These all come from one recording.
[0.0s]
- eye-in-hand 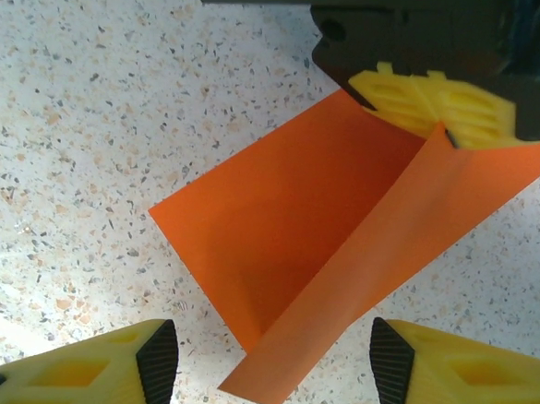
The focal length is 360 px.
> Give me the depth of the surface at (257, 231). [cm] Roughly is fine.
16
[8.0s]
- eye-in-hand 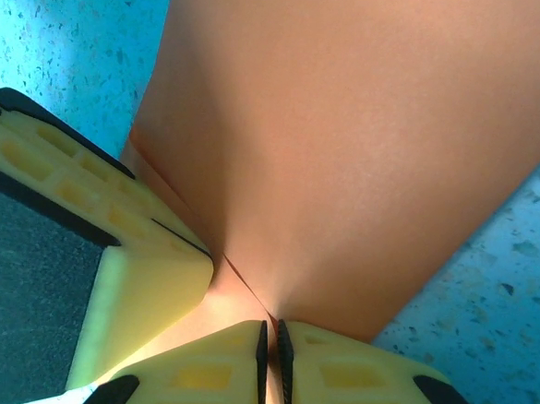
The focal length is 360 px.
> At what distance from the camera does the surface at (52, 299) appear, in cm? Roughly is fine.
7
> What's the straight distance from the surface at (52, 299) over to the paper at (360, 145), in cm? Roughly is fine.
7
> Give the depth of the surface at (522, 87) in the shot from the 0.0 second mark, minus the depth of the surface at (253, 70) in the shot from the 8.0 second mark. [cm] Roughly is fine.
-3
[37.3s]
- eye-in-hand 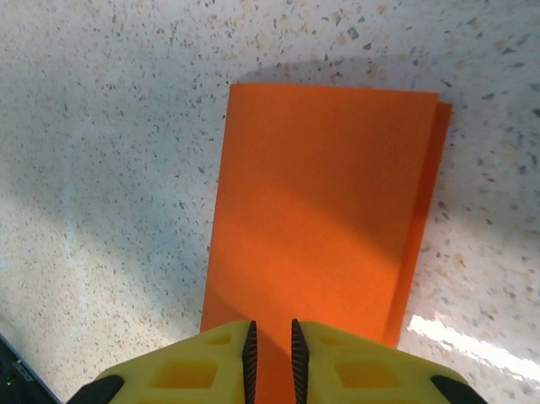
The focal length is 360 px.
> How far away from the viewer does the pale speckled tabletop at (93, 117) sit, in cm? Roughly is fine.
24
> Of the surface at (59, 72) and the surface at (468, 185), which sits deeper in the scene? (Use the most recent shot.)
surface at (59, 72)
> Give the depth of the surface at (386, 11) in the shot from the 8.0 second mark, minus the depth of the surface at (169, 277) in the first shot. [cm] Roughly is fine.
-8
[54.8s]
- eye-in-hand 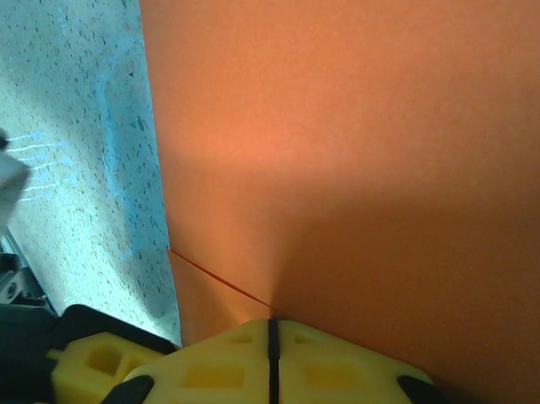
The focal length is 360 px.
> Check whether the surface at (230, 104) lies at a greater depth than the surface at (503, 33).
yes
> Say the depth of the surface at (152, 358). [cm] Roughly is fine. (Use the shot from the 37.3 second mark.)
7
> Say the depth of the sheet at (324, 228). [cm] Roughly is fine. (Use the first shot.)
17
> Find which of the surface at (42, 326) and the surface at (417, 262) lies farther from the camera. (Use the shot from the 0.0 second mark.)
surface at (417, 262)
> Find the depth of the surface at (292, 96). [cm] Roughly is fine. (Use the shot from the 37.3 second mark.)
14
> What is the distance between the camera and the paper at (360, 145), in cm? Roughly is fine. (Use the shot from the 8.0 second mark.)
8
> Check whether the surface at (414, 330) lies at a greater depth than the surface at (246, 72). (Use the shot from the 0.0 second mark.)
no
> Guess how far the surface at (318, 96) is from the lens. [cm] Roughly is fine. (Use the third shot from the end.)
8
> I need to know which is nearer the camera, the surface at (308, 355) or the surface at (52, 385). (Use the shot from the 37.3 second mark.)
surface at (308, 355)
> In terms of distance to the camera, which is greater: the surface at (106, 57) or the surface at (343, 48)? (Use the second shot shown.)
surface at (106, 57)
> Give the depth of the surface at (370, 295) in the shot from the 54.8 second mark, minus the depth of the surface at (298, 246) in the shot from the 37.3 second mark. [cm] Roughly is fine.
-7
